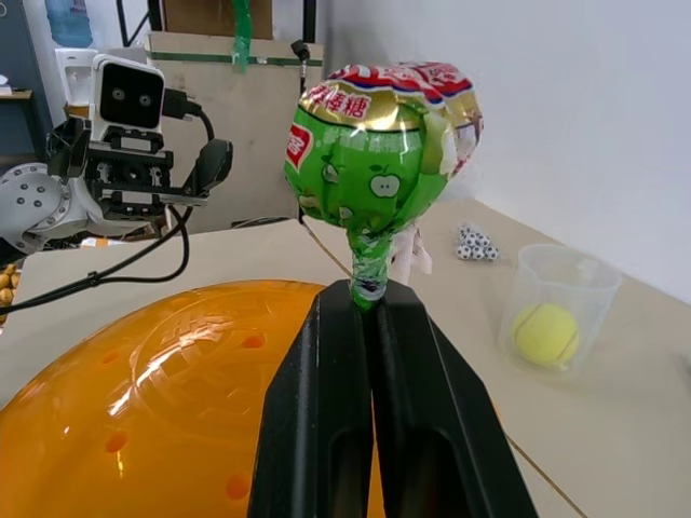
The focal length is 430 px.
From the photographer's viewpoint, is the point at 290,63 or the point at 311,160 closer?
the point at 311,160

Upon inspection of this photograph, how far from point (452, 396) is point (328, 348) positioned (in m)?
0.02

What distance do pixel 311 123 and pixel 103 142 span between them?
255mm

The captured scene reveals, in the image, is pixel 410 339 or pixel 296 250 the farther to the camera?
pixel 296 250

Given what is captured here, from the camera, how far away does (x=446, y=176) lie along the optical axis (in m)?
0.07

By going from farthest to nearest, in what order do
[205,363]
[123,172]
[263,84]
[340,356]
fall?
[263,84], [123,172], [205,363], [340,356]

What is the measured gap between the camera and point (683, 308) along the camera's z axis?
53.2 cm

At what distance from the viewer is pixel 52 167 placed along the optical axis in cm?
24.2

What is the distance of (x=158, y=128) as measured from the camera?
0.985 feet

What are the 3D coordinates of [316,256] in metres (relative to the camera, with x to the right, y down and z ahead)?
(-0.031, -0.003, 0.590)

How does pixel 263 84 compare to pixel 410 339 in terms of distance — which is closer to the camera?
pixel 410 339

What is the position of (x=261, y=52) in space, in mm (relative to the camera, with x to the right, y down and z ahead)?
(-178, -473, 970)

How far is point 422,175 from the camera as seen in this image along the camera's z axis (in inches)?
2.81

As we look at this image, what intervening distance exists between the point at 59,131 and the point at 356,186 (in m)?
0.24

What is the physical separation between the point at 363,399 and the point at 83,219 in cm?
33.5

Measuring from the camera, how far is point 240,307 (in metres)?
0.16

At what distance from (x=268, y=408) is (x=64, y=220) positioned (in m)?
0.33

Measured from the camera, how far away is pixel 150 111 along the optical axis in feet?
0.96

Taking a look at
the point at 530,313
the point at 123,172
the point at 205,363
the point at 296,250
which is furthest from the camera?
the point at 296,250

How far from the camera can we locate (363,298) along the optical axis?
0.08 meters

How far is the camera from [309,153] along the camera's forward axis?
76mm

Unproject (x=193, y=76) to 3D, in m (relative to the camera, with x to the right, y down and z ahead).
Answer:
(-0.321, -0.403, 0.933)

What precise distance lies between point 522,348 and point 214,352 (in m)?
0.36
